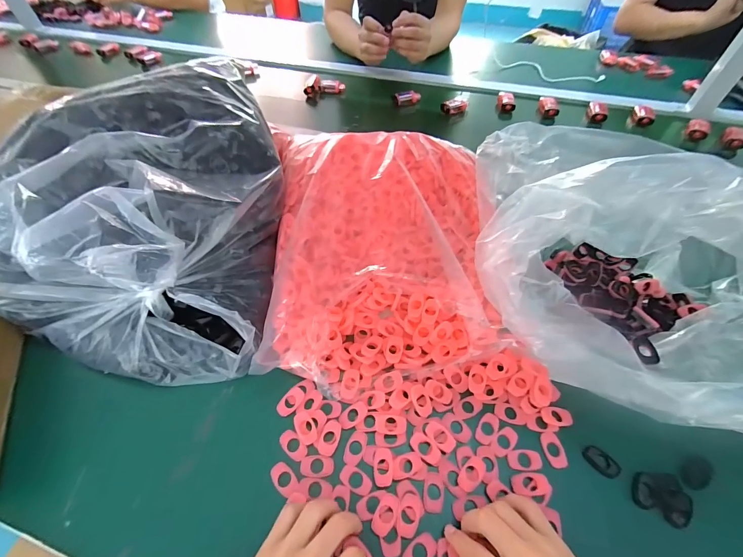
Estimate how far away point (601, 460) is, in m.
0.322
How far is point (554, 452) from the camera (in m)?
0.328
